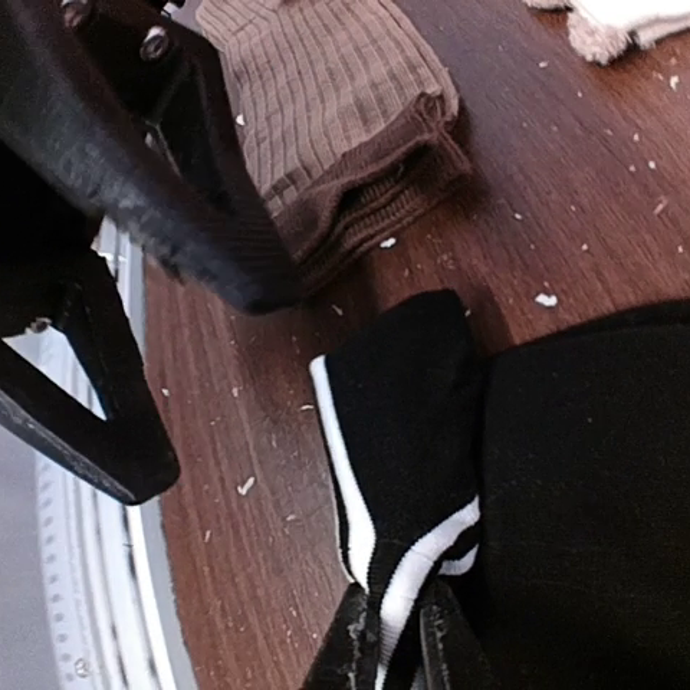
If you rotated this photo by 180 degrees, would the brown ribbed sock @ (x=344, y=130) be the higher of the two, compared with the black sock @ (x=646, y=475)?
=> no
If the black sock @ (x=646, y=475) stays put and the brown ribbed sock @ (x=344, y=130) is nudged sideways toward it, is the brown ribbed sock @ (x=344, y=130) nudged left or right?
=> right
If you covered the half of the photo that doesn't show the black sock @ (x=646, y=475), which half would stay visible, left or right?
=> right
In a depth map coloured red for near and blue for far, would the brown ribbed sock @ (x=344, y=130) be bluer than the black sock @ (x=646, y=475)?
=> yes
